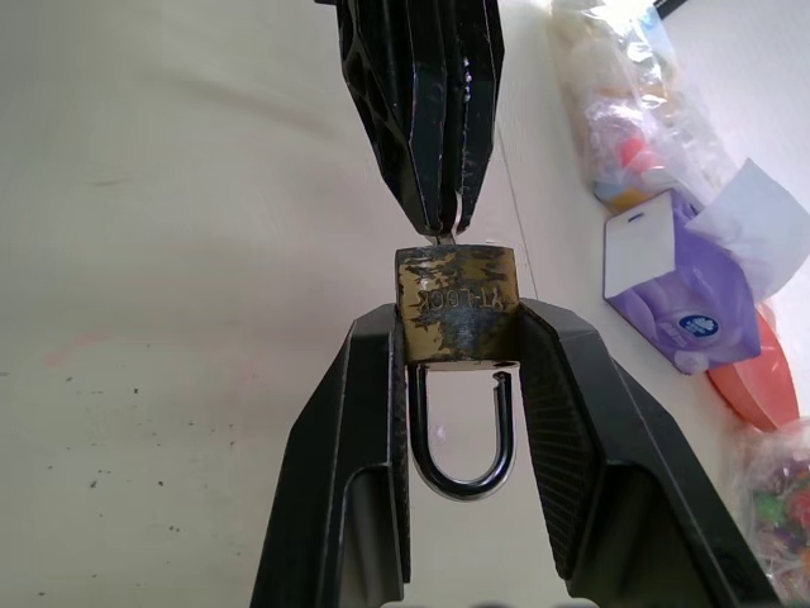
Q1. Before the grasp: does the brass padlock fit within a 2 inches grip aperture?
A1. Yep

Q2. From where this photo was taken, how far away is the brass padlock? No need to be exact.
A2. 4 inches

